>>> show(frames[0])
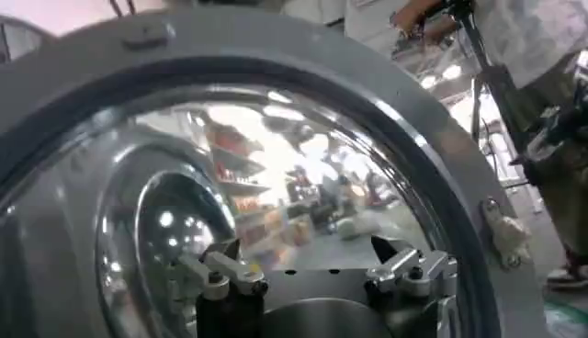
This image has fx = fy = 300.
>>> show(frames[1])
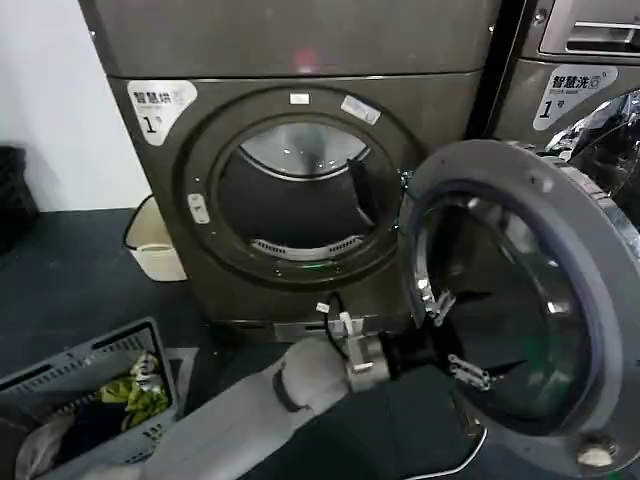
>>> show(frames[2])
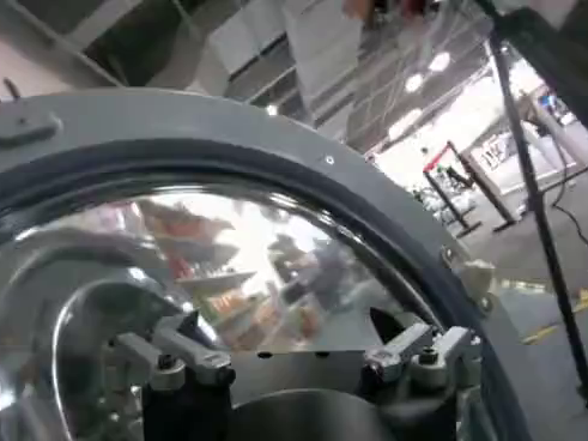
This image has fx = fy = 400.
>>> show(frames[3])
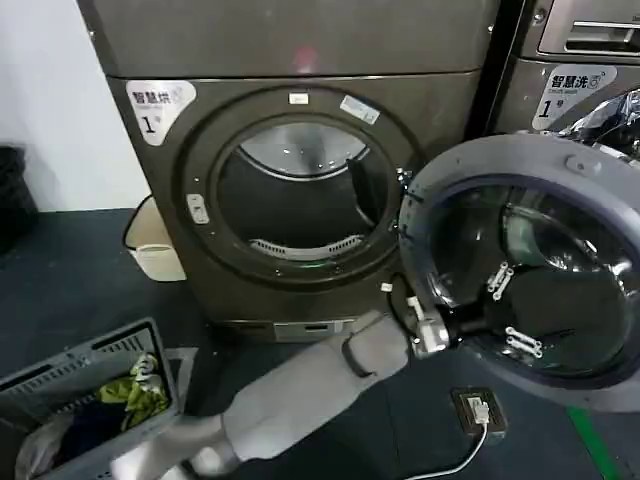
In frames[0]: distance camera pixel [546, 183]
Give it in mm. 1062
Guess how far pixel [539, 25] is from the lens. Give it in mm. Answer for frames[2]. 1016
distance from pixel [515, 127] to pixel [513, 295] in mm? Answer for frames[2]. 1398
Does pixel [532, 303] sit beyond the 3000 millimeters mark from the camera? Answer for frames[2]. No
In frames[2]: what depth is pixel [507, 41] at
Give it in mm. 1060
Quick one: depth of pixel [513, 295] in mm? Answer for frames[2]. 2123
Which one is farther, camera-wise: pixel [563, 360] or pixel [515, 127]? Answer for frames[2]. pixel [563, 360]
